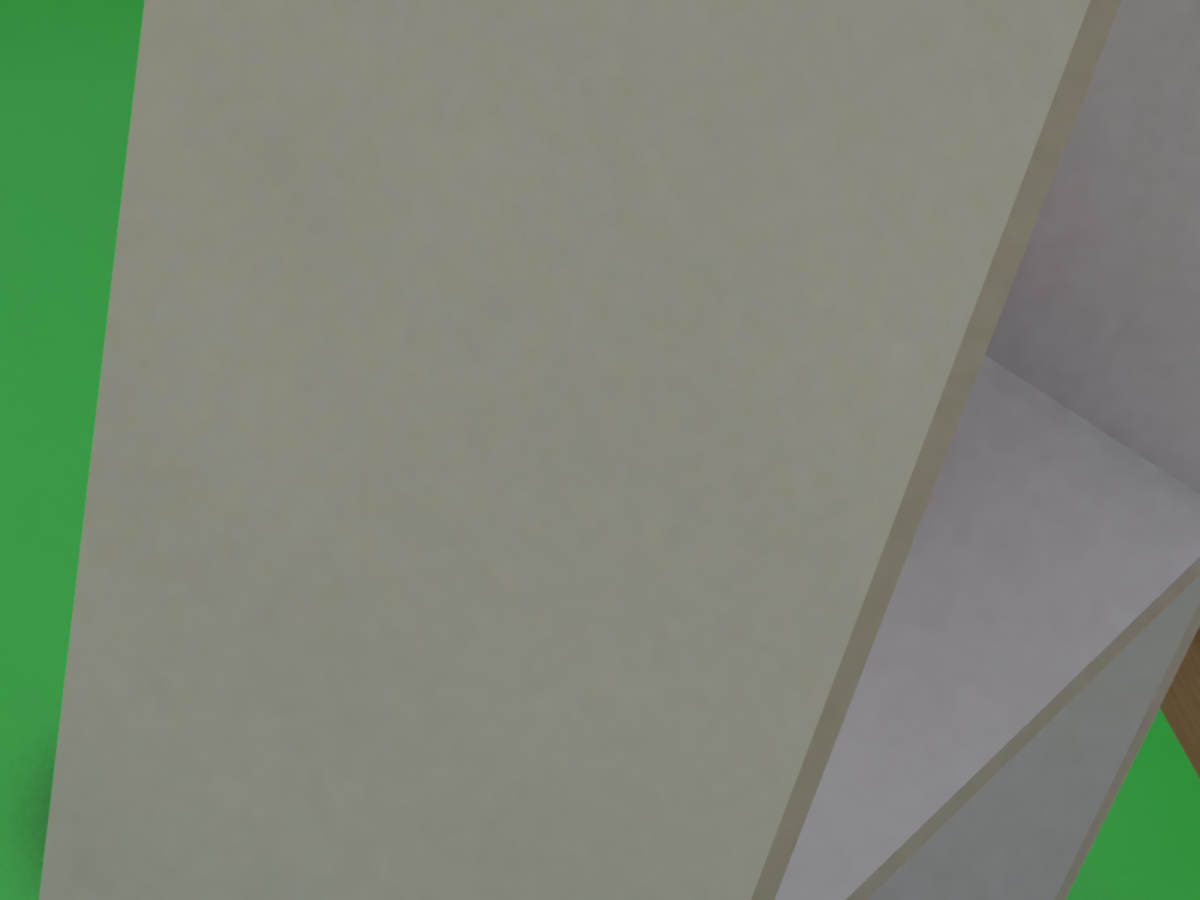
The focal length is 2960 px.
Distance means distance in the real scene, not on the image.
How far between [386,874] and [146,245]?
5.57 inches

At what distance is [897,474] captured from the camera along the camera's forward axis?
0.471m

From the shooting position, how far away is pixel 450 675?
0.568 meters

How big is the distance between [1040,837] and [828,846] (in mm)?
210

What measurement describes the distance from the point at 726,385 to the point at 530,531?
0.064 metres

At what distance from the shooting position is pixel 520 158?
493mm

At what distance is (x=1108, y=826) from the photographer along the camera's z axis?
39.84 inches

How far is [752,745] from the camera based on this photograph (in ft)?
1.714

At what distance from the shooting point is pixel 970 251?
1.448ft

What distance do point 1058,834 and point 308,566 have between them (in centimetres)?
30.3

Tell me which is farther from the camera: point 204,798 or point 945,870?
point 945,870

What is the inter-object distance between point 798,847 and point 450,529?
118 mm

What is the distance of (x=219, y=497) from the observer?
589 mm

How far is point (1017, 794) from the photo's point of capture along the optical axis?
81.1cm

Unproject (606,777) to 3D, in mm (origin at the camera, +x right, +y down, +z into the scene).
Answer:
(1, 61, 552)

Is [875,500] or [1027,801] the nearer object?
[875,500]

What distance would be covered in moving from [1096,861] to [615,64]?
0.590 meters

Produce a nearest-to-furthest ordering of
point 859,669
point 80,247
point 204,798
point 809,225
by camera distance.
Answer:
point 809,225, point 859,669, point 204,798, point 80,247

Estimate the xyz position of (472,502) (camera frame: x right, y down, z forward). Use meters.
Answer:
(-0.023, 0.010, 0.541)

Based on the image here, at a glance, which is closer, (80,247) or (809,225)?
(809,225)

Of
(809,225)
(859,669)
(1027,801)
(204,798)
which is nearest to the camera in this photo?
(809,225)

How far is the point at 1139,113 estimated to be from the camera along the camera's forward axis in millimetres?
686

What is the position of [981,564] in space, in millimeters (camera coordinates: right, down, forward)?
(89, 27, 691)
